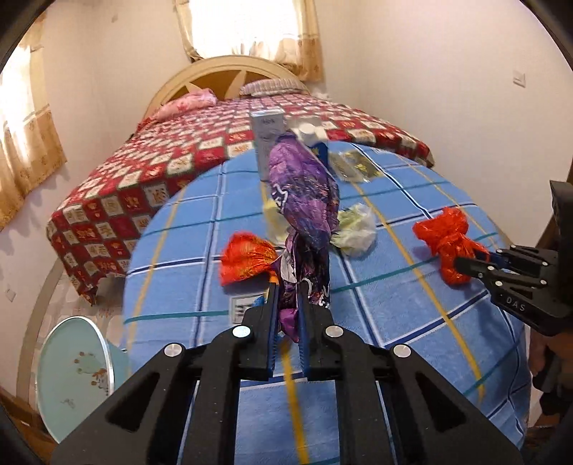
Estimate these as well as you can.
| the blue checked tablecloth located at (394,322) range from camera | 176 millimeters. |
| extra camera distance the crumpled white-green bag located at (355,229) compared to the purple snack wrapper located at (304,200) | 110 millimeters. |
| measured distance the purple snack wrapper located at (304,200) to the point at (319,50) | 2689 millimeters. |
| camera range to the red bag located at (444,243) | 193 millimeters. |
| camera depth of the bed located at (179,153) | 639 millimeters. |
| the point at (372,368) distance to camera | 55 millimeters. |
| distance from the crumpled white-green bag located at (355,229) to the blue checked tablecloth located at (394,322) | 117 millimeters. |
